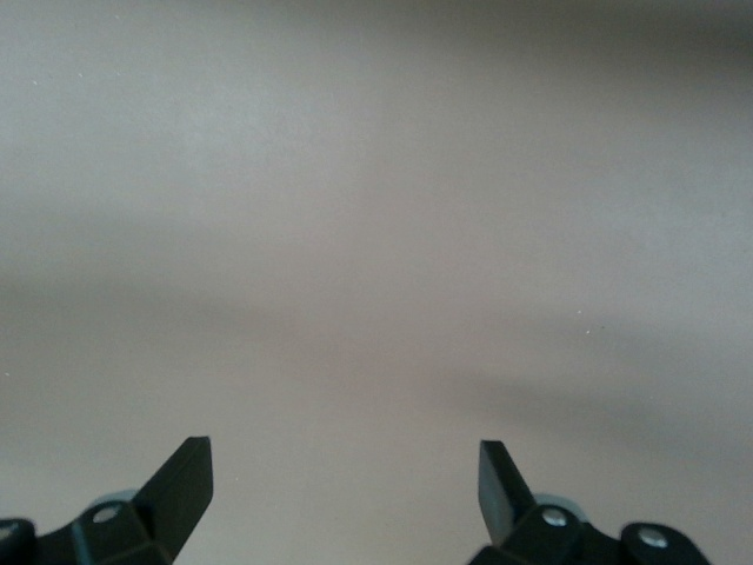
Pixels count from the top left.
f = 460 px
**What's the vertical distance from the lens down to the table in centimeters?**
47.4

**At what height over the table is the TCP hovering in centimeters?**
32.4

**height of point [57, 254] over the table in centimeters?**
0.0

